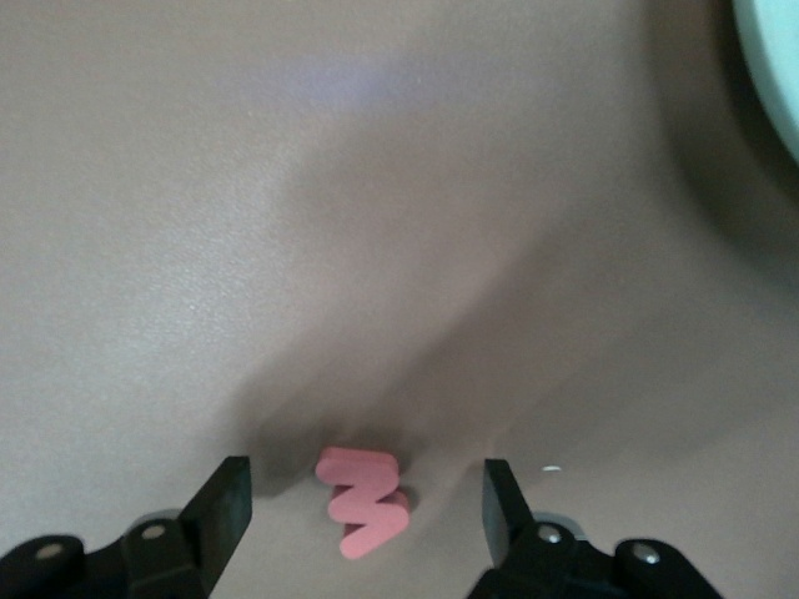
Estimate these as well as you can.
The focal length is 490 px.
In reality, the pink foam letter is 2 centimeters wide.
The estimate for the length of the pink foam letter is 3 centimeters.
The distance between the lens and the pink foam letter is 15 centimeters.
